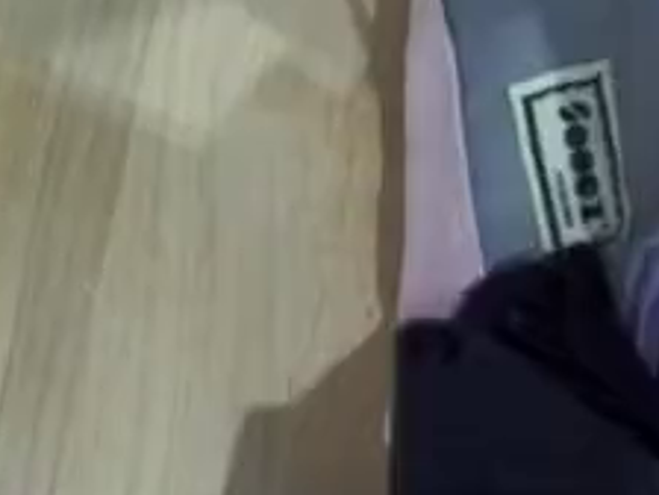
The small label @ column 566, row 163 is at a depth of 7.8 inches.
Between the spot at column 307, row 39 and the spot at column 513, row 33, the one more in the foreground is the spot at column 513, row 33.
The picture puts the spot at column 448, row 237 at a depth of 8.3 inches.
